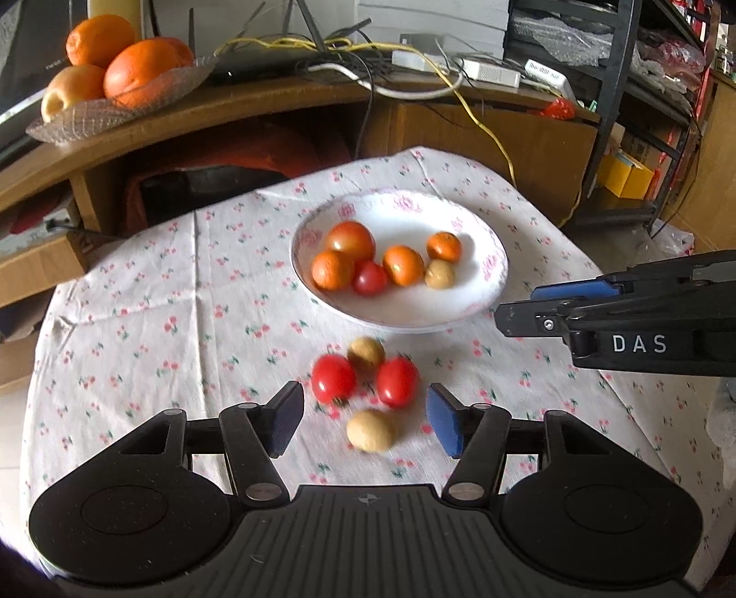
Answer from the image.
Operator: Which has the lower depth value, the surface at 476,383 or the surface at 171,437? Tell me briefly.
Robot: The surface at 171,437 is closest.
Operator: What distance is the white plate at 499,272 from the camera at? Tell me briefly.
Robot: 262 mm, roughly.
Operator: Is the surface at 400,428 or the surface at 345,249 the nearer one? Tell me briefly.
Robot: The closer one is the surface at 400,428.
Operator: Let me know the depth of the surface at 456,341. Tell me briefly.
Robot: I'd say 256 mm.
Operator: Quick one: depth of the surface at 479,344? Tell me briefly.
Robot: Roughly 254 mm from the viewpoint.
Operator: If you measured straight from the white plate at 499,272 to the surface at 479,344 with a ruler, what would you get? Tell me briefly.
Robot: It's about 61 mm.
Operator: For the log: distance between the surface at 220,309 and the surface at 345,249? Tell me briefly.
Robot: Straight line: 114 mm.
